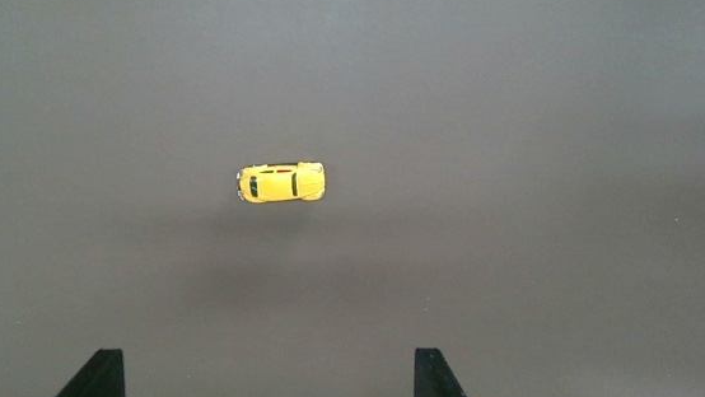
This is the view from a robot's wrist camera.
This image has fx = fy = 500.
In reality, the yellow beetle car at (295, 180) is 4 centimeters wide.
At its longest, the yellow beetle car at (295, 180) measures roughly 11 centimeters.
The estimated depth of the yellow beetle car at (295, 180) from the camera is 60 centimeters.
